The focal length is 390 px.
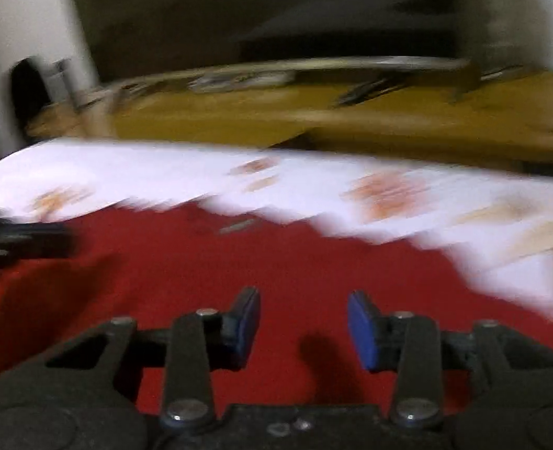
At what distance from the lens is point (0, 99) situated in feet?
8.043

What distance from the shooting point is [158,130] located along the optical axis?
905 millimetres

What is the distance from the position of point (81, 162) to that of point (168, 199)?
9.55 inches

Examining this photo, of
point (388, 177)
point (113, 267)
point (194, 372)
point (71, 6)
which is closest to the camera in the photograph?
point (194, 372)

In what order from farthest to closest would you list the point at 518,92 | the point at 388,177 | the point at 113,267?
the point at 518,92, the point at 388,177, the point at 113,267

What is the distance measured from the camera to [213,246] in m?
0.293

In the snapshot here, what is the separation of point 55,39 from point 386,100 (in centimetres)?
181.4

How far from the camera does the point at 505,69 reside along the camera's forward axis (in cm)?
70.5

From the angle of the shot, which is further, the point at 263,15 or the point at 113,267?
the point at 263,15

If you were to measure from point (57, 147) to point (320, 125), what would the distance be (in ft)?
1.612

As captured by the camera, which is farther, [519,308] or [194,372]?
[519,308]

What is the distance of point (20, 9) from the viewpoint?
163.6 cm

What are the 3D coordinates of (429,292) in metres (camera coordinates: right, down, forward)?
(0.089, 0.041, 0.213)

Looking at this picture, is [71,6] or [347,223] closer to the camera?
[347,223]

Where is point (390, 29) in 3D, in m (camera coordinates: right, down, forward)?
(0.220, -0.383, 0.667)

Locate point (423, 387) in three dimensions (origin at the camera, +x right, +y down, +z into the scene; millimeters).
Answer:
(26, 30, 62)

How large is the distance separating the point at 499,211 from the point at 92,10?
4.222 ft

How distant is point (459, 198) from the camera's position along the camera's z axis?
292 mm

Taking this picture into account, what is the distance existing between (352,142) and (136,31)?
30.61 inches

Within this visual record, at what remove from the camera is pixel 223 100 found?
0.913m

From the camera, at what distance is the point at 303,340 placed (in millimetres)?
205

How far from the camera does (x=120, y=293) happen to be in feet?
0.830

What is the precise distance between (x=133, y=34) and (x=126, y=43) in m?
0.052
